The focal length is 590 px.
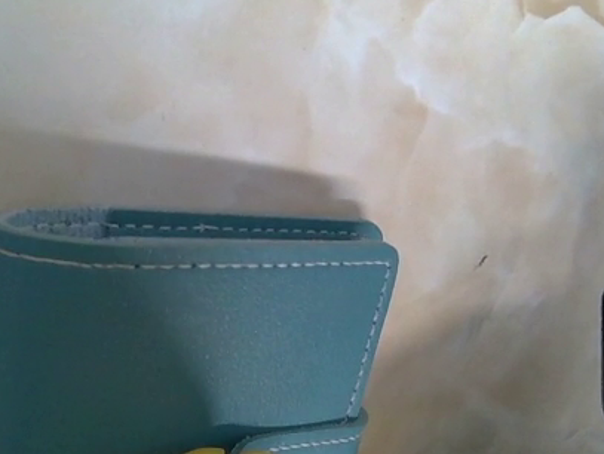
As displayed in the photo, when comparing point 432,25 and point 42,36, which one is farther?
point 432,25

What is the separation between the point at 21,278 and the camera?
0.243ft

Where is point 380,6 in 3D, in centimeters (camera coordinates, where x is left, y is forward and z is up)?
(-1.4, 11.6, 4.2)

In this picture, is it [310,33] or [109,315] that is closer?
[109,315]

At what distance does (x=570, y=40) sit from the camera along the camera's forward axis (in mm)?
153

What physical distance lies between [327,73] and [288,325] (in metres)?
0.048

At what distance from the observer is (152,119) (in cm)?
9.4

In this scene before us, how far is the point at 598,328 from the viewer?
20.4cm

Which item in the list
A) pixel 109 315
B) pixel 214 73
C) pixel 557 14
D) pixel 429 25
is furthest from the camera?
pixel 557 14

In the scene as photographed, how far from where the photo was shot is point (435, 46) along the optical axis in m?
0.127

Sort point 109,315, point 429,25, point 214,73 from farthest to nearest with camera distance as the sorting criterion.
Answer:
1. point 429,25
2. point 214,73
3. point 109,315

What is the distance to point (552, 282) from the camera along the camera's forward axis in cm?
17.9

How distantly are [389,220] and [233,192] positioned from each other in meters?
0.041

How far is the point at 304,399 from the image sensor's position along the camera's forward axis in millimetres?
103

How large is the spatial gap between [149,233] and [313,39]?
4.6 cm

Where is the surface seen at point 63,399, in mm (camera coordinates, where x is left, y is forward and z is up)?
(35, 80, -25)

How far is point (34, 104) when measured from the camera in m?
0.083

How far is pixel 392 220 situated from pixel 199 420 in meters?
0.065

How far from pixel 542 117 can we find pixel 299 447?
10.3cm

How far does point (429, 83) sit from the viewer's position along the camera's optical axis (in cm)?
12.9

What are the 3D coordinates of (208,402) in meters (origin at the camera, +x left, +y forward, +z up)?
(0.015, 0.091, -0.028)

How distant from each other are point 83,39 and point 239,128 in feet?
0.100

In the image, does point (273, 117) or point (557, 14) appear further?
point (557, 14)
